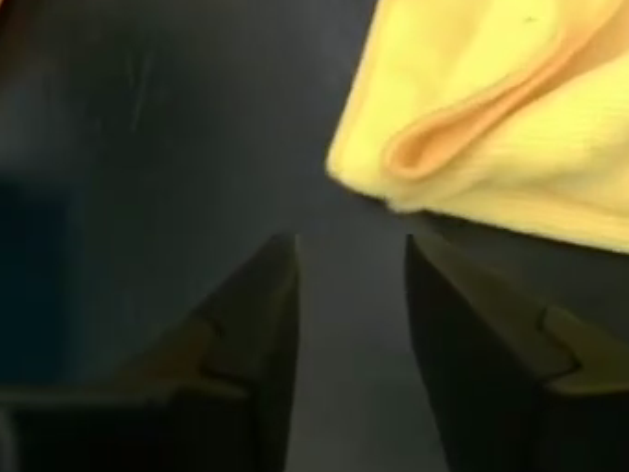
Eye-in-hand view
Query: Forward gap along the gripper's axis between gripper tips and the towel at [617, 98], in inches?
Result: 2
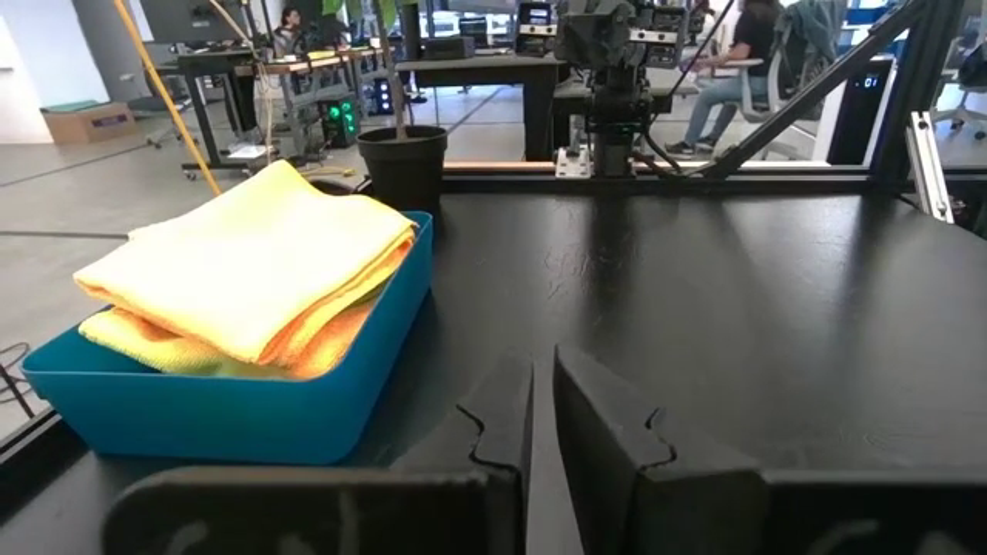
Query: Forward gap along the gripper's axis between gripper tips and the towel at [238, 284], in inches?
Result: 8
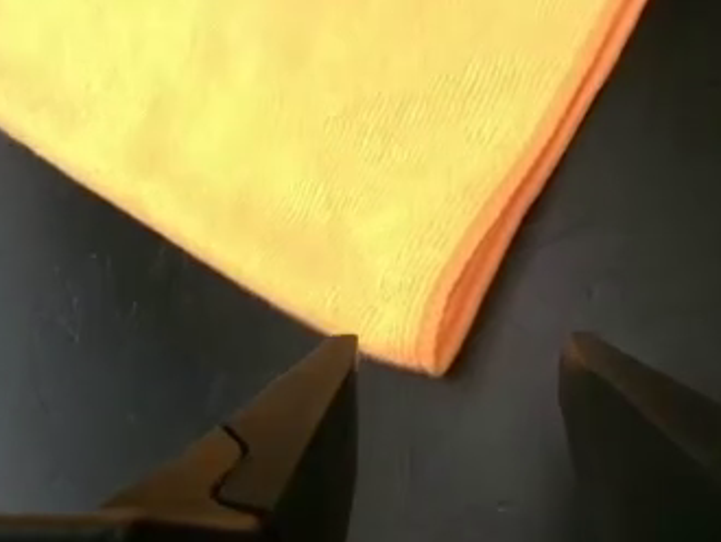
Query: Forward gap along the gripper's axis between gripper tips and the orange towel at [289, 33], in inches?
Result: 6
